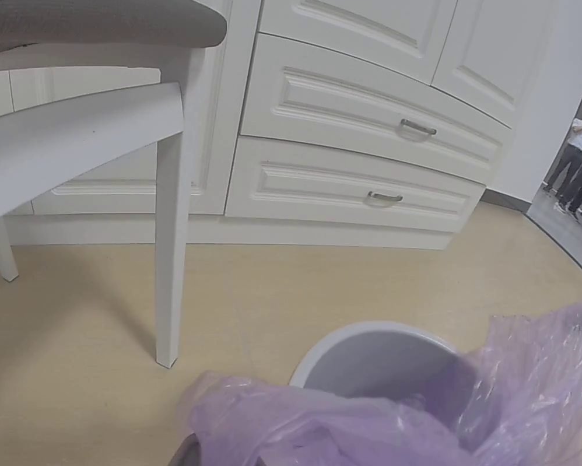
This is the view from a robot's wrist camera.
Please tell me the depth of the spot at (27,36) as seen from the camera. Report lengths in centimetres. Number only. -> 6.2
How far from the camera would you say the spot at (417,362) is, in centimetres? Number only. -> 27.8
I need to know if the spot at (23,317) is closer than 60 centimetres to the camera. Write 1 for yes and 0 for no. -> 1
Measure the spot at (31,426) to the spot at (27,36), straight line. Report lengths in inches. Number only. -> 17.4
